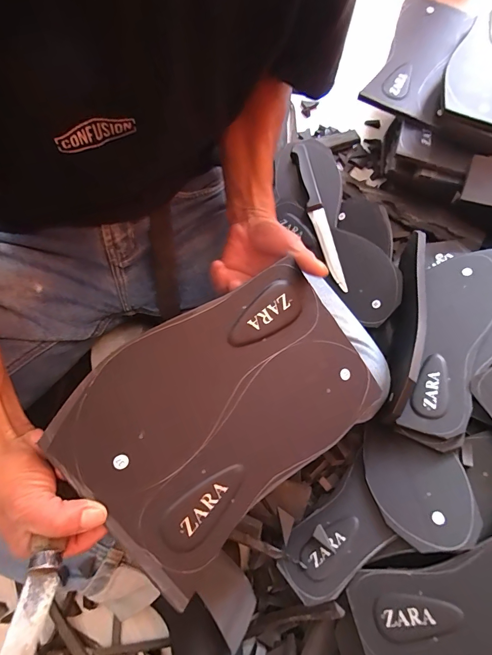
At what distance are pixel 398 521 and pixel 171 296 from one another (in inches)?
14.03

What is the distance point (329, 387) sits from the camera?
0.331 m

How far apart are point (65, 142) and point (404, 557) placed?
49.0cm

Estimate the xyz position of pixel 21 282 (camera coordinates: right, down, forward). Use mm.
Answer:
(-263, -52, 402)

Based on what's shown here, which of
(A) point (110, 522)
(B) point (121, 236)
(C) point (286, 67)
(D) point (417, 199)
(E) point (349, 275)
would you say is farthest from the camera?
(D) point (417, 199)

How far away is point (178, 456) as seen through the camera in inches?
10.73

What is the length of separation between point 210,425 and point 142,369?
2.86 inches

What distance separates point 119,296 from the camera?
42.0cm

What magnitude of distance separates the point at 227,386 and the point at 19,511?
0.556 feet

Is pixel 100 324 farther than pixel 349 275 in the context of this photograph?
No

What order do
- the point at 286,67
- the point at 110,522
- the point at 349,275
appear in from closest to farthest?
1. the point at 110,522
2. the point at 286,67
3. the point at 349,275

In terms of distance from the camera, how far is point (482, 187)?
0.475 metres

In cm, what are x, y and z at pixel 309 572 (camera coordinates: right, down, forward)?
(7.0, 27.0, 37.5)

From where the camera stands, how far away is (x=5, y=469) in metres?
0.252

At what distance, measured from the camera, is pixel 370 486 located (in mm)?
400

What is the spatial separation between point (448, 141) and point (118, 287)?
1.693 ft

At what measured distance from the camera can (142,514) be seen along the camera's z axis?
0.261 m

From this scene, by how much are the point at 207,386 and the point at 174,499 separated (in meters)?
0.092

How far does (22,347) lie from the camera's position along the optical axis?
0.387 meters

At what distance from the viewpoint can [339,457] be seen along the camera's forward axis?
0.433 m

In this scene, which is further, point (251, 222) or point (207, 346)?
point (251, 222)

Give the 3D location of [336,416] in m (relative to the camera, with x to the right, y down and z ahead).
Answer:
(0.087, 0.086, 0.330)

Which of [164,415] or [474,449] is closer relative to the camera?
[164,415]
